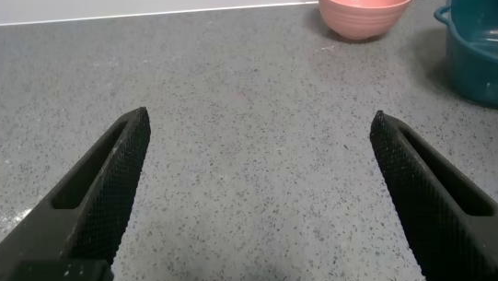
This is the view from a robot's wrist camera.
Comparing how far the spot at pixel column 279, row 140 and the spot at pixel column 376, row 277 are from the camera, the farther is the spot at pixel column 279, row 140.
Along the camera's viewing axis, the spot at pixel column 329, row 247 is 10 inches out.
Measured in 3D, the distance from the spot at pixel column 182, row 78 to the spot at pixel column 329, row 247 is 12 inches.
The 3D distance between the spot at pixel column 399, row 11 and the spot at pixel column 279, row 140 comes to 11 inches.
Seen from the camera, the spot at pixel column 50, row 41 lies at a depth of 21 inches.
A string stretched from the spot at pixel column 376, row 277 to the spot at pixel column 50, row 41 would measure 25 inches.
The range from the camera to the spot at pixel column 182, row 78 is 17 inches.
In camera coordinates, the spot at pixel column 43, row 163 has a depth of 13 inches.
